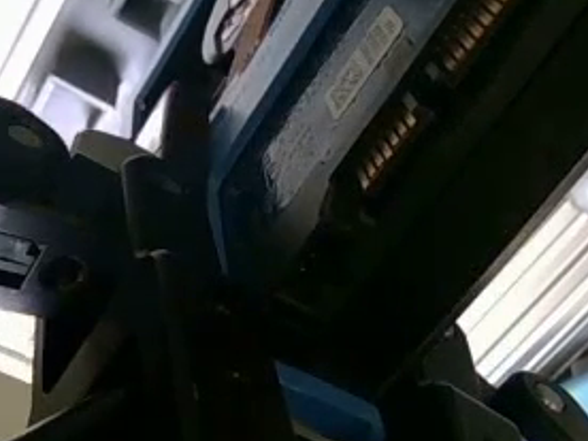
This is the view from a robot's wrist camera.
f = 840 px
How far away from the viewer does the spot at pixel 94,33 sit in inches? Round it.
18 inches
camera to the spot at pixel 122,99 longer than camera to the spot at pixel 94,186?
yes
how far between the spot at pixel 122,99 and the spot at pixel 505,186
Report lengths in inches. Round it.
16 inches
